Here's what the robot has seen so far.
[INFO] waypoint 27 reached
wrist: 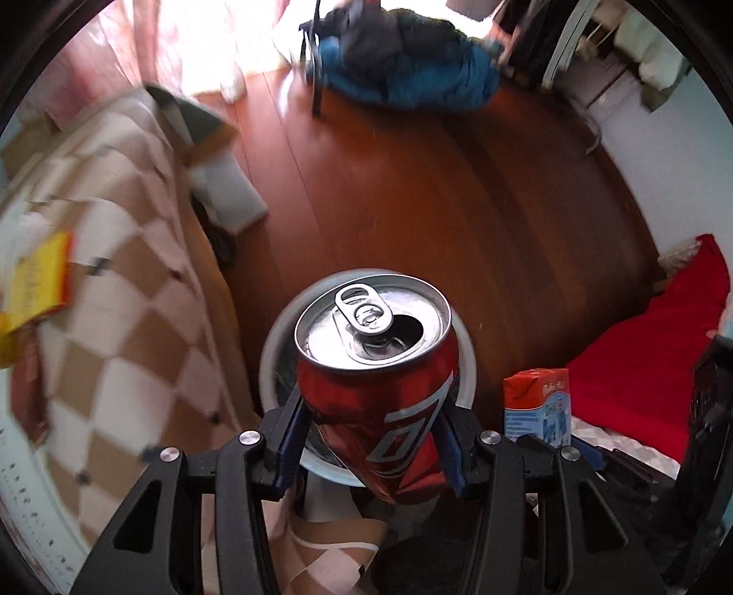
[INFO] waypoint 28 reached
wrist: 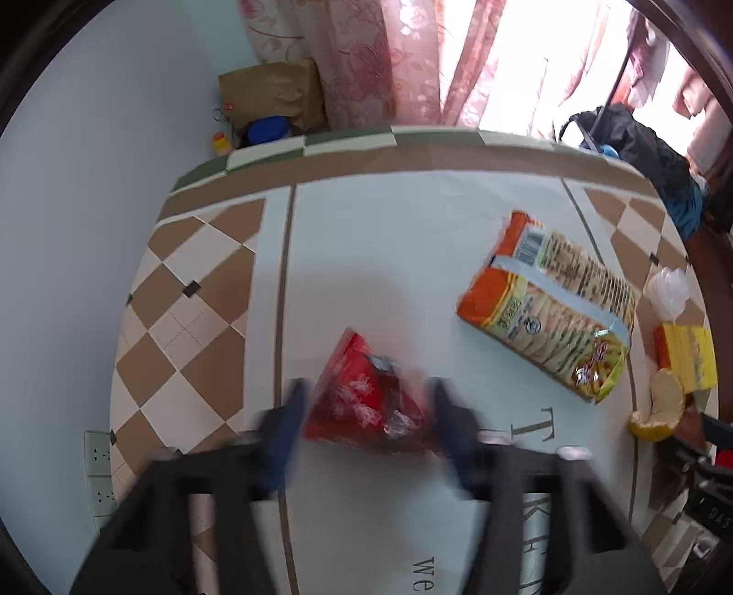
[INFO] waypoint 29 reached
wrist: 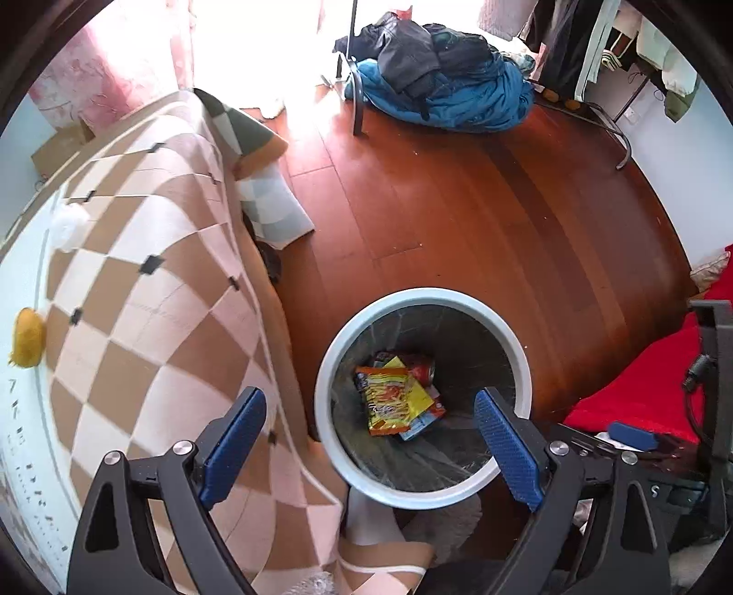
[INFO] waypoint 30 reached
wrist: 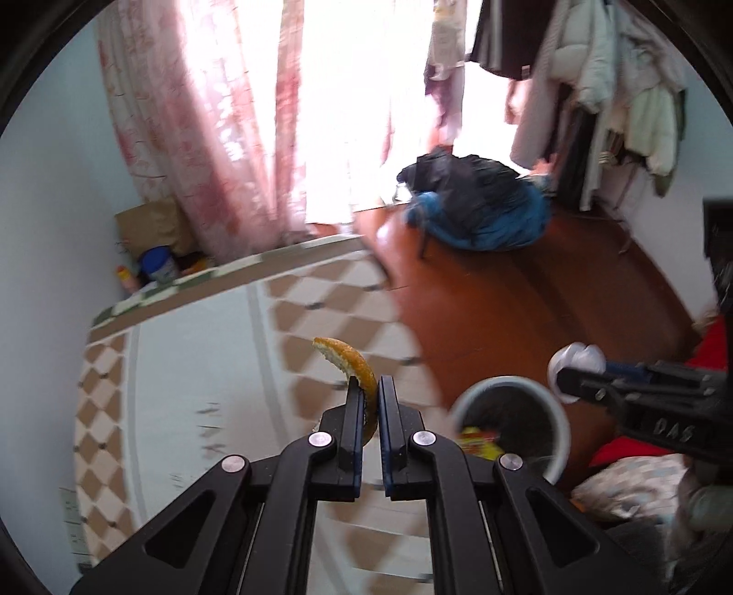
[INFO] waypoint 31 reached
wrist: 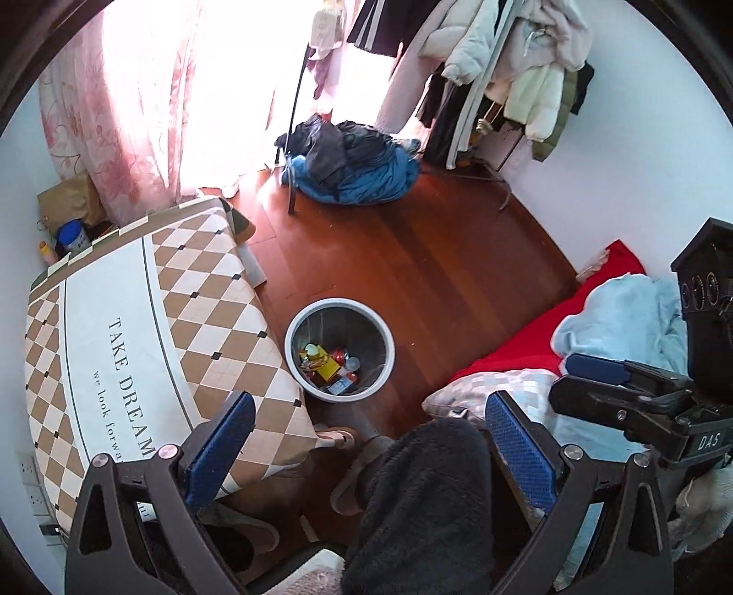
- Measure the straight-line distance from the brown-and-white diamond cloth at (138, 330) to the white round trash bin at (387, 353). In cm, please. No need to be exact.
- 53cm
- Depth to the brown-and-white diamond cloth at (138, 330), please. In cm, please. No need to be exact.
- 35cm
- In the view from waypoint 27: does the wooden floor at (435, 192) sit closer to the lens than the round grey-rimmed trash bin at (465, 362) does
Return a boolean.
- False
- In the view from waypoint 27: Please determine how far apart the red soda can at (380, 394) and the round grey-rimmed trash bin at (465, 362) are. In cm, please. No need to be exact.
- 27cm
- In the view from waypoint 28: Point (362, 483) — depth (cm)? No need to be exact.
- 12cm
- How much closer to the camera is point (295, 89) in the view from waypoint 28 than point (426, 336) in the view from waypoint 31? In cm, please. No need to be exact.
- 41cm
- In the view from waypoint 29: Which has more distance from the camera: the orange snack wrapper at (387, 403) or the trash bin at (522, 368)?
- The orange snack wrapper
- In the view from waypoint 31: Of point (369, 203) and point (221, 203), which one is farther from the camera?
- Point (369, 203)
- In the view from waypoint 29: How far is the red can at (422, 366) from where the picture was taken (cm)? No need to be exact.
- 47cm
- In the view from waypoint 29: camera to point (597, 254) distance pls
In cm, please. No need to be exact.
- 69cm
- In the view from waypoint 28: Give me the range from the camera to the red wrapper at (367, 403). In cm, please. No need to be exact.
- 11cm
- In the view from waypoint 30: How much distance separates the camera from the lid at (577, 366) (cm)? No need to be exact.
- 14cm
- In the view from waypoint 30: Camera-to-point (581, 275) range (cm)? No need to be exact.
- 103cm
